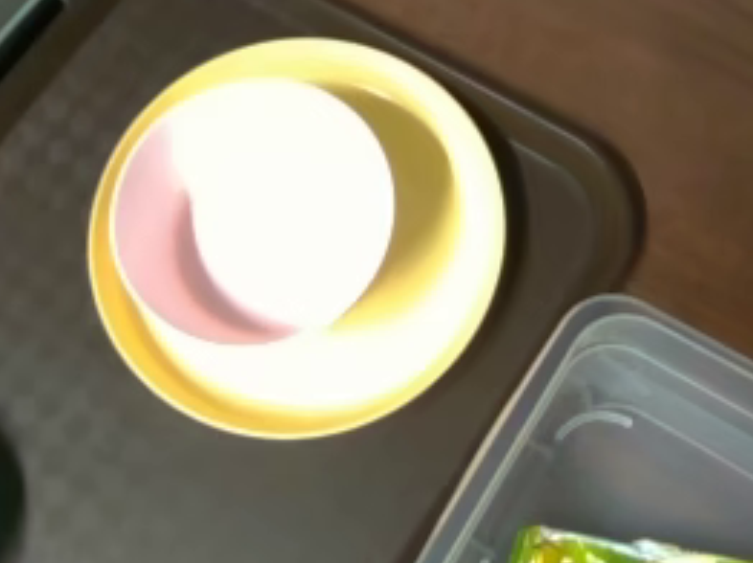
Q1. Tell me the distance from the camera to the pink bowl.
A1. 43.4 centimetres from the camera.

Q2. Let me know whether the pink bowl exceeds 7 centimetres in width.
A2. Yes

